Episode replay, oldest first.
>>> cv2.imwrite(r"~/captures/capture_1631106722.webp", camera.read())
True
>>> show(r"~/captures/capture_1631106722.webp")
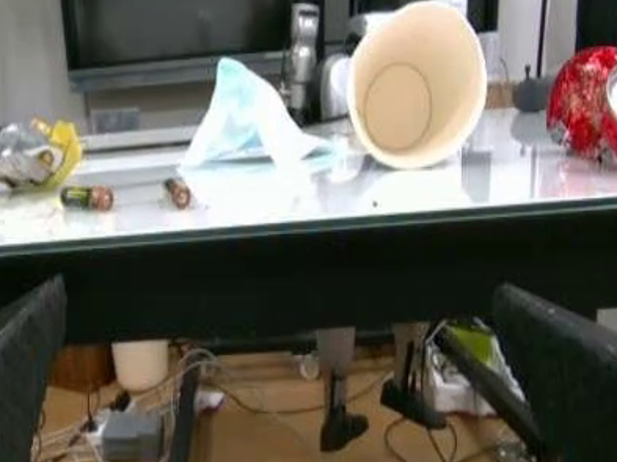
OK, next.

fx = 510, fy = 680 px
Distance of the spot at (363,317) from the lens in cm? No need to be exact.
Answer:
27cm.
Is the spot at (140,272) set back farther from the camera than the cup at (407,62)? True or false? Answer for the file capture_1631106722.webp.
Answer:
False.
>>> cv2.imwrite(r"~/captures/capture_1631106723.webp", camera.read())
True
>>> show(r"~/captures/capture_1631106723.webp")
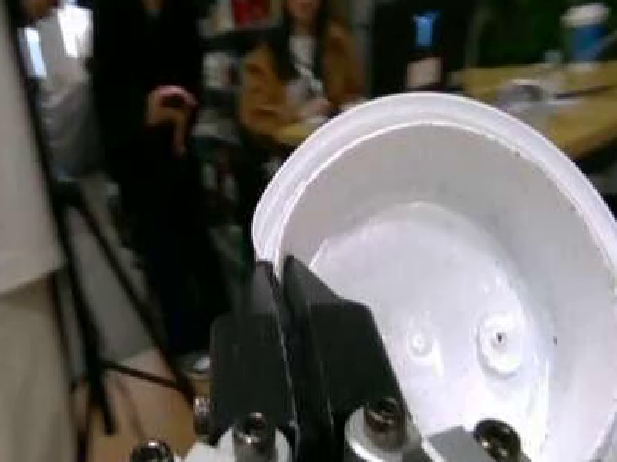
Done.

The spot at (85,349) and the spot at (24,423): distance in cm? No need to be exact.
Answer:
21cm.
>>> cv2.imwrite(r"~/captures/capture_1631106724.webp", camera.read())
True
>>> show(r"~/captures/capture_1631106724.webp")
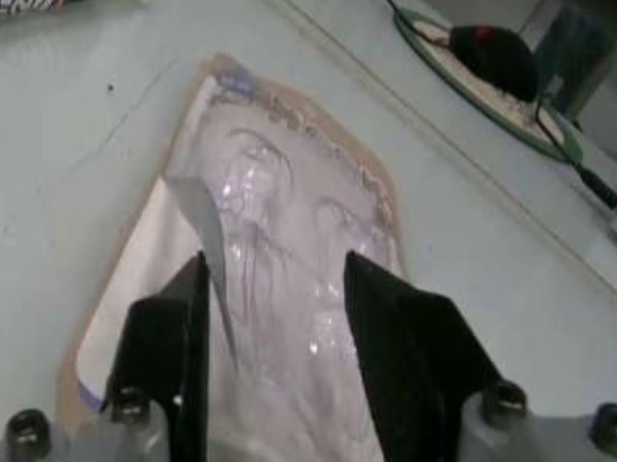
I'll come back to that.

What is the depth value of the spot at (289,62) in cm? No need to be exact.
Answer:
31cm.
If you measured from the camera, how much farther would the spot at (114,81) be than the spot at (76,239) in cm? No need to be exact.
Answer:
6cm.
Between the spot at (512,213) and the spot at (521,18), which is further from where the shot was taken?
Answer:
The spot at (521,18).
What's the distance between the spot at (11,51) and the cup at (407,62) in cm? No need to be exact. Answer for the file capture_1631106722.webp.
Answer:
260cm.
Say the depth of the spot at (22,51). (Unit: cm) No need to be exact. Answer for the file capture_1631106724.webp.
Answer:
18cm.
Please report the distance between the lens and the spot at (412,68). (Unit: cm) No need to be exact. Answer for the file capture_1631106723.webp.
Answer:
149cm.
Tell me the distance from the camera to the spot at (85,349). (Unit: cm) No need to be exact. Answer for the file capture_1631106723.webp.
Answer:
97cm.
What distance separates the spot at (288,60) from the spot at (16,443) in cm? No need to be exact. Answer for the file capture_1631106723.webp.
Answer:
170cm.
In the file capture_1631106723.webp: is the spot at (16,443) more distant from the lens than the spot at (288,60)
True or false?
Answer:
False.
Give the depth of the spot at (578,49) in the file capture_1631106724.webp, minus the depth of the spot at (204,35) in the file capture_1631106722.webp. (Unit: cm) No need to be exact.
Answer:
-77cm.
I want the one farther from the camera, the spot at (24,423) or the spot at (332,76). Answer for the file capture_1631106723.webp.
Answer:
The spot at (332,76).
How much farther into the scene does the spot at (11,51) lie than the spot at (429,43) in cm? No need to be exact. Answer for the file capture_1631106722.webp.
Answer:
201cm.
